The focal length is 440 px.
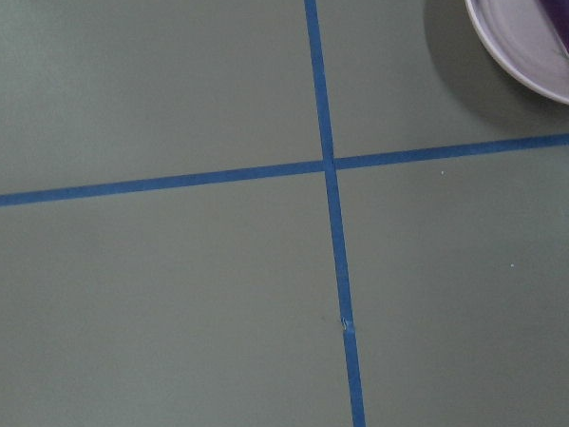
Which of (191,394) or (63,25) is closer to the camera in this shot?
(191,394)

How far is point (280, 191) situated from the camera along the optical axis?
37.0 cm

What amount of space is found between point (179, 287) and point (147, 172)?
0.328 ft

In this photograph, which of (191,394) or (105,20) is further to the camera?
(105,20)

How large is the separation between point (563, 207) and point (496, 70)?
5.01 inches

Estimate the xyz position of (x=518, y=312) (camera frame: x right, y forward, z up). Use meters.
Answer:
(0.191, 0.361, -0.081)

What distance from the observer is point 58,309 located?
14.34 inches

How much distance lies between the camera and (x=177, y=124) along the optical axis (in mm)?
375

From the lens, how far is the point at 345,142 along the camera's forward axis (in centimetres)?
37.3

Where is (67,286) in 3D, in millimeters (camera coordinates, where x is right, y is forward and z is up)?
(-180, 365, -61)

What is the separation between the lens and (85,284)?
0.36 meters

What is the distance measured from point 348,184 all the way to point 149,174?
0.548 ft

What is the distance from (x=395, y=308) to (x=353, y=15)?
0.819ft

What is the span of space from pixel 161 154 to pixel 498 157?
282mm

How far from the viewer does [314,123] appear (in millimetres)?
374

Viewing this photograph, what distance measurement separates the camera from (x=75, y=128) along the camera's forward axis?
0.38m

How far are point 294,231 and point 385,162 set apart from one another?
0.10 m

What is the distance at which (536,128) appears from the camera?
0.37 meters

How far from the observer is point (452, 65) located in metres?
0.38

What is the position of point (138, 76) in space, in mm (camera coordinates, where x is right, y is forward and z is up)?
(-125, 378, 117)
